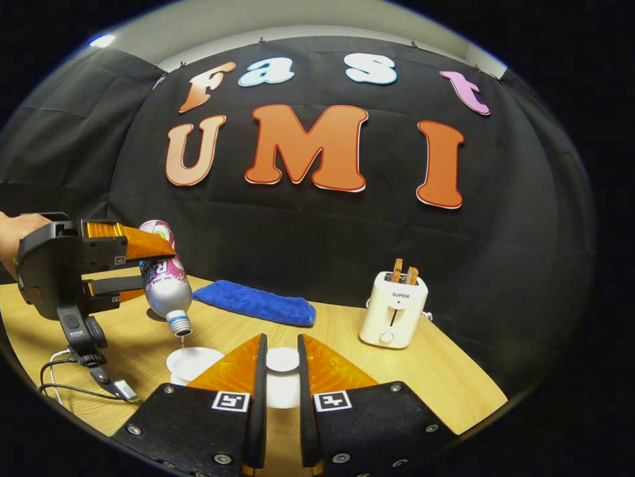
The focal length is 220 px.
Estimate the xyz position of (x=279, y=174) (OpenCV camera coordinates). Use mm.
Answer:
(-110, -222, 610)

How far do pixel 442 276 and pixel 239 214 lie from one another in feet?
2.195

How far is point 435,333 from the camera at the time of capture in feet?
1.457

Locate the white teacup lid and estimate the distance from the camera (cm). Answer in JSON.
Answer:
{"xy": [282, 360], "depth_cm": 10.9}

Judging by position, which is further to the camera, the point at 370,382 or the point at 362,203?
the point at 362,203

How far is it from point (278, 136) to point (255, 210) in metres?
0.285

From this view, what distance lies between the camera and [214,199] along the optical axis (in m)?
0.650

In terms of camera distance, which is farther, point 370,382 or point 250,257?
point 250,257

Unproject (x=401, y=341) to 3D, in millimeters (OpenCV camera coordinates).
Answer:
(186, 239, 371)

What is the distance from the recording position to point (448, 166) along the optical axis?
0.477 metres

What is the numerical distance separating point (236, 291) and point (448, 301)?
2.184 ft

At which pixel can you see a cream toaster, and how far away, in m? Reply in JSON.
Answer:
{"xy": [393, 311], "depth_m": 0.376}

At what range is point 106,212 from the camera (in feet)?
2.227

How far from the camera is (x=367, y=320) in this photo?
41.5 centimetres

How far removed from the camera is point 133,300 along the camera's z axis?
1.286 feet

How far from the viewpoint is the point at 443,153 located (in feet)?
1.562

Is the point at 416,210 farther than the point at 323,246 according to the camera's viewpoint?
No

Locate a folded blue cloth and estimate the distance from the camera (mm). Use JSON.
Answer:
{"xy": [258, 303], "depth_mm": 537}

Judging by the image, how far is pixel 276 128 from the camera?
601 millimetres

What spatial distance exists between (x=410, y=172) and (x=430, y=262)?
288mm

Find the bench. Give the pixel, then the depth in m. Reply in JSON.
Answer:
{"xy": [423, 371], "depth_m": 0.287}
